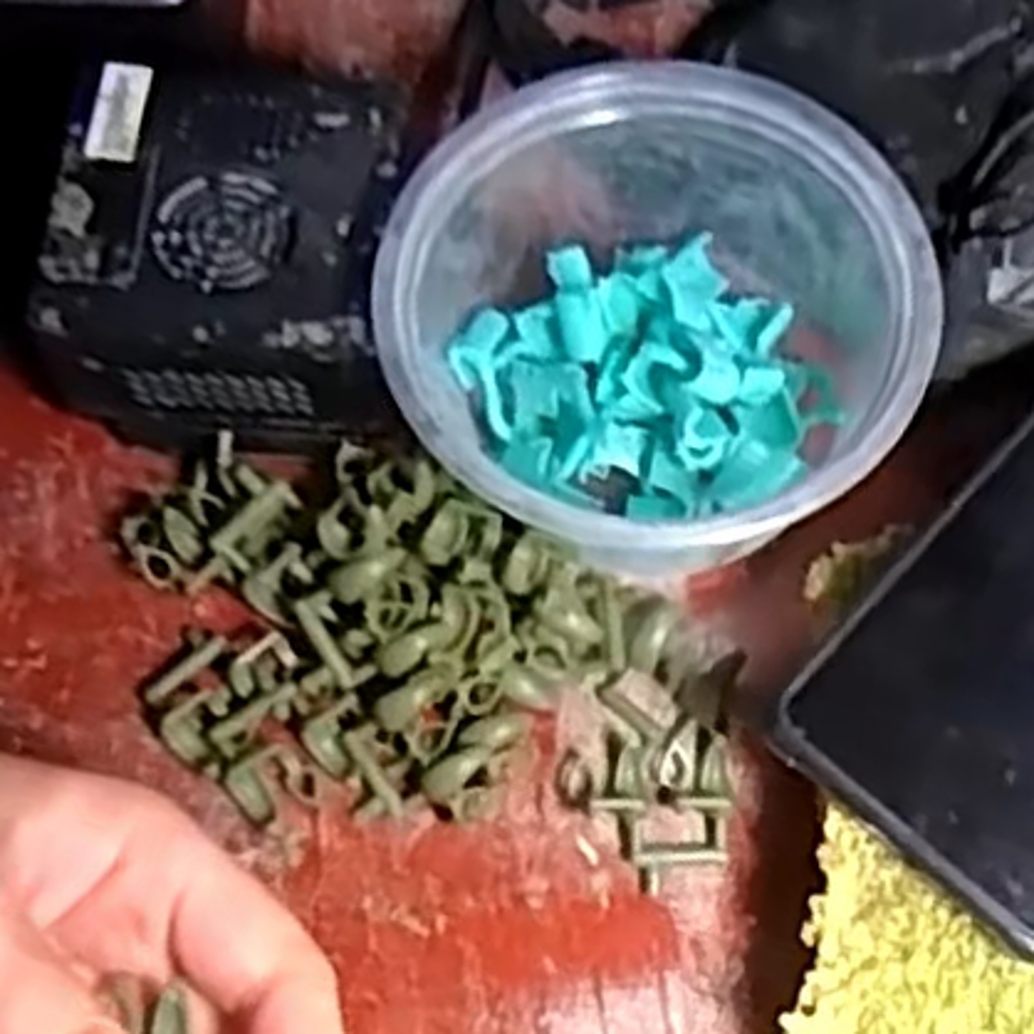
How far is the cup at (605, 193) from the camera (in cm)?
35.2
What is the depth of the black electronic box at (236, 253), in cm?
36.2
